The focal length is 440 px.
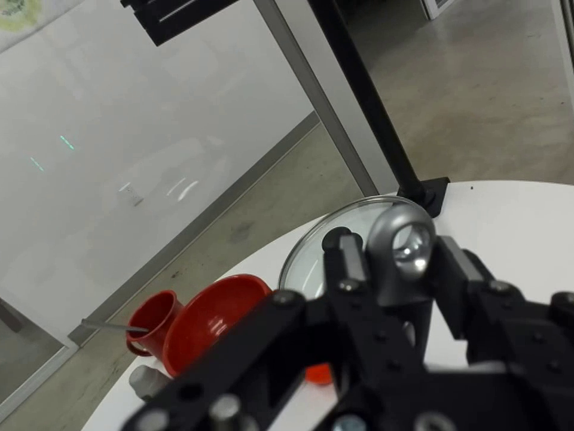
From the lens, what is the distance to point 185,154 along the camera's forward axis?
2740 mm

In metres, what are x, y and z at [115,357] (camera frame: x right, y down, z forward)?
(-0.908, 0.751, 2.396)

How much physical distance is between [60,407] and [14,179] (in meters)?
1.175

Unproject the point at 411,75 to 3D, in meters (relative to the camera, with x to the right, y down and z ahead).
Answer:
(0.932, -1.050, 3.246)

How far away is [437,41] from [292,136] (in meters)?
1.487

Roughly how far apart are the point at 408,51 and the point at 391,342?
3.983 m

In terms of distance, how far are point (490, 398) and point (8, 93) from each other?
2.604 meters

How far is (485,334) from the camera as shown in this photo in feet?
0.381

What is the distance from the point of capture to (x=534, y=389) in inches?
3.17

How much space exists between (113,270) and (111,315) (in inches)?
11.27

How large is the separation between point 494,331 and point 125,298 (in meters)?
2.849

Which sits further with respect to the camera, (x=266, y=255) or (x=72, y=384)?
(x=72, y=384)

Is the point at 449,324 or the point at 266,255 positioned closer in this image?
the point at 449,324

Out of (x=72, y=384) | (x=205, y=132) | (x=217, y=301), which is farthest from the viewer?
(x=205, y=132)

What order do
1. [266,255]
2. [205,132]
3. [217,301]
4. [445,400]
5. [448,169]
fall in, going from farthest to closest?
[205,132]
[448,169]
[266,255]
[217,301]
[445,400]

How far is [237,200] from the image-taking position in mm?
3055

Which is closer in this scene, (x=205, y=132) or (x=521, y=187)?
(x=521, y=187)

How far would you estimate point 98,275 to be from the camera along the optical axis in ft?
8.568

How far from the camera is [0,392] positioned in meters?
2.509

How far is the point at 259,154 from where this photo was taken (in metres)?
3.021

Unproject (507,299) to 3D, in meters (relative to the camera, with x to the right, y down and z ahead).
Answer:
(0.062, 0.023, 0.119)

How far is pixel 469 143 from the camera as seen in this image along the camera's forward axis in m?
2.208

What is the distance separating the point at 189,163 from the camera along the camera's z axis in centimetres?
276.7
